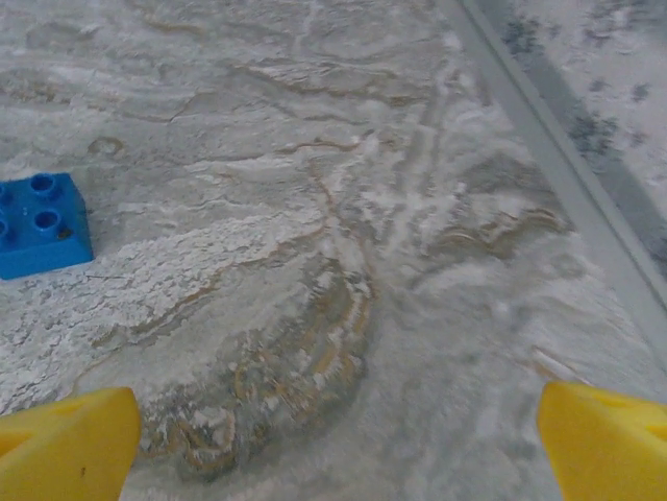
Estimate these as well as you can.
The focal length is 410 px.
From where the picture was taken, the metal rail at <542, 136> is about 11.1 inches away.
Along the camera's viewing axis, the spot at pixel <445, 188> is 8.8 inches out.
A string stretched from the spot at pixel <214, 419> to the metal rail at <542, 136> would measure 10.6 inches.
From the camera's viewpoint, the farther of the spot at pixel <10, 349> and the spot at pixel <70, 437> is the spot at pixel <10, 349>.
